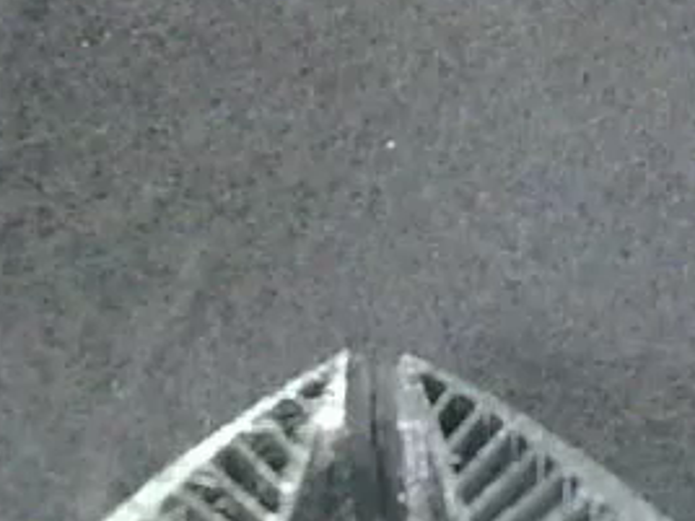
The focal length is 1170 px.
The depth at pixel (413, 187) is 159 millimetres.
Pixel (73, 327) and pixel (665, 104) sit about 86 millimetres from each other.
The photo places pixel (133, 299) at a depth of 153 millimetres.
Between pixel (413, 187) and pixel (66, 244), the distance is 45 millimetres.
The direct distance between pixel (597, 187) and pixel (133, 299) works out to 64 millimetres.
